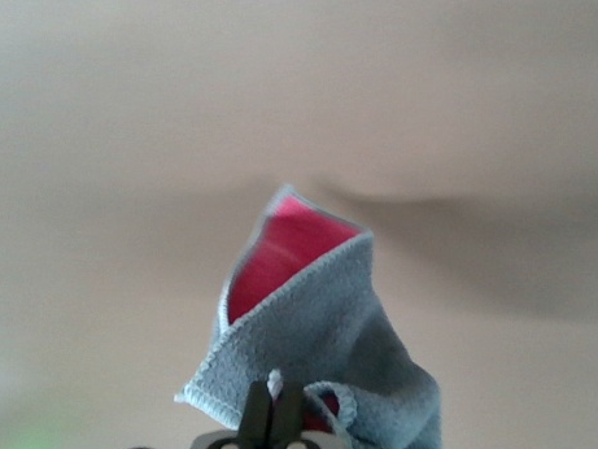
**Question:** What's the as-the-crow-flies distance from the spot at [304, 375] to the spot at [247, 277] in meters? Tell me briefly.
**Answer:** Straight line: 0.043 m.

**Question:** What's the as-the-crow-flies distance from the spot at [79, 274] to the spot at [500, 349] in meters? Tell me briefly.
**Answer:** Straight line: 0.384 m.

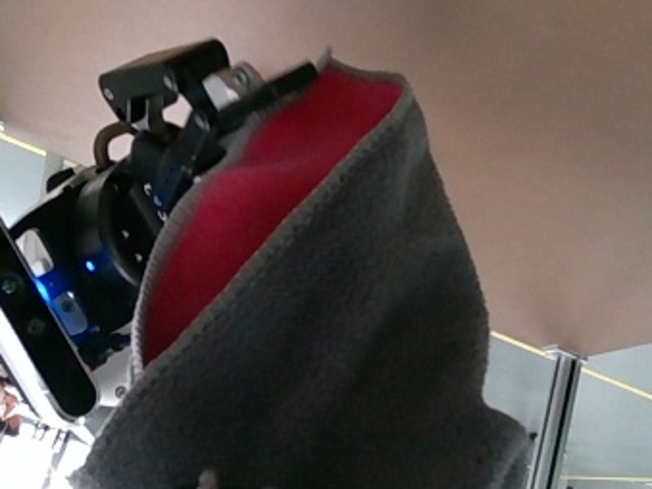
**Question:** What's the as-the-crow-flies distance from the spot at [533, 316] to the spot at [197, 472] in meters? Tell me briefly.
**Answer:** Straight line: 1.241 m.

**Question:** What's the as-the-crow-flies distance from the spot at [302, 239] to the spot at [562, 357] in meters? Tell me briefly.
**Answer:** Straight line: 1.399 m.

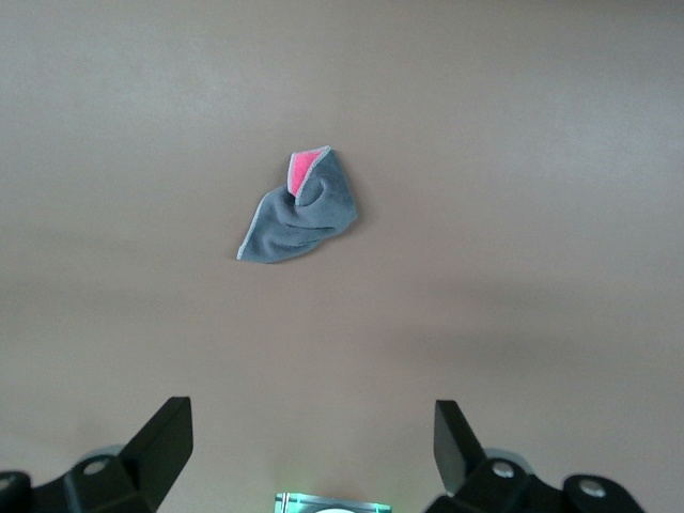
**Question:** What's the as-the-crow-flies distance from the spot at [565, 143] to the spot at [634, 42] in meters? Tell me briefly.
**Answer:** Straight line: 0.147 m.

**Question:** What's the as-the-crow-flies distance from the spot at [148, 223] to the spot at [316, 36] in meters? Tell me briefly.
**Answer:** Straight line: 0.347 m.

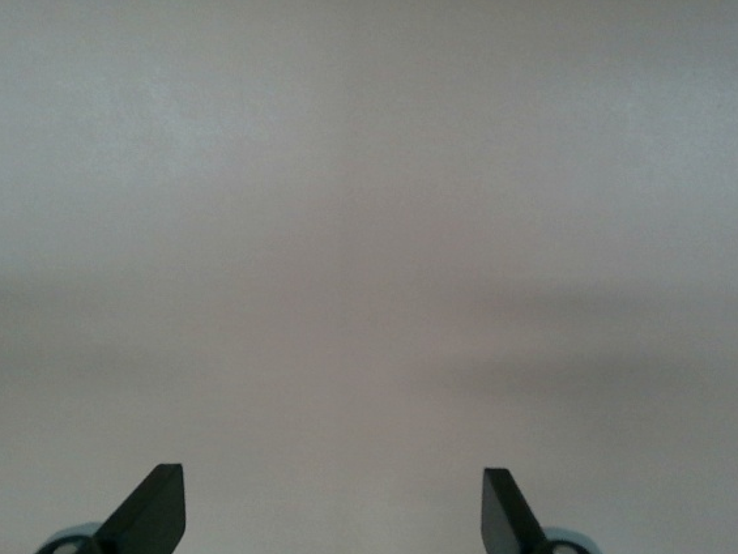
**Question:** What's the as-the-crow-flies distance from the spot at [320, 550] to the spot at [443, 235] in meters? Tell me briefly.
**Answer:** Straight line: 0.415 m.

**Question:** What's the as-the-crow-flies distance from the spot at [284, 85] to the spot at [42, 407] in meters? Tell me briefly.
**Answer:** Straight line: 0.465 m.

